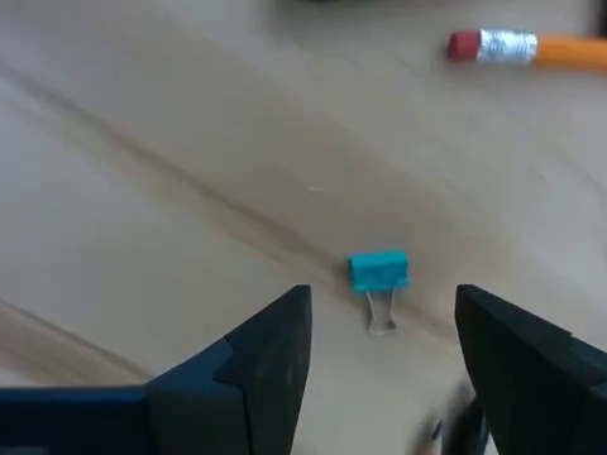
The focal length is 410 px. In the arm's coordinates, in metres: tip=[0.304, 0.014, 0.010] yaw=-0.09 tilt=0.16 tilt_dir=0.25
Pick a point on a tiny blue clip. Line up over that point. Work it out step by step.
Tiny blue clip: pixel (378, 271)
Going straight down, the gripper lands at: (378, 288)
Error right in the picture ≈ 0.001 m
Error up in the picture ≈ 0.005 m
Picture right, in the arm's axes = (cos(yaw), sin(yaw)) = (cos(-0.09), sin(-0.09)) = (0.996, -0.090)
Picture up, in the arm's axes = (-sin(yaw), cos(yaw)) = (0.090, 0.996)
Move = error right * picture right + error up * picture up = 0.001 * (0.996, -0.090) + 0.005 * (0.090, 0.996) = (0.001, 0.005) m
Goal = tip + move = (0.304, 0.014) + (0.001, 0.005) = (0.305, 0.019) m
Length of the move = sqrt(0.001^2 + 0.005^2) = 0.005 m
Lined up to begin with (within 0.02 m)? 0.005 < 0.02, so yes
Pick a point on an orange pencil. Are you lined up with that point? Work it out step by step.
Orange pencil: pixel (597, 56)
Going straight down, the gripper lands at: (378, 288)
Error right in the picture ≈ 0.056 m
Error up in the picture ≈ 0.062 m
Picture right, in the arm's axes = (cos(yaw), sin(yaw)) = (cos(-0.09), sin(-0.09)) = (0.996, -0.090)
Picture up, in the arm's axes = (-sin(yaw), cos(yaw)) = (0.090, 0.996)
Move = error right * picture right + error up * picture up = 0.056 * (0.996, -0.090) + 0.062 * (0.090, 0.996) = (0.061, 0.057) m
Goal = tip + move = (0.304, 0.014) + (0.061, 0.057) = (0.365, 0.071) m
Length of the move = sqrt(0.061^2 + 0.057^2) = 0.083 m
Lined up (within 0.02 m)? 0.083 >= 0.02, so no
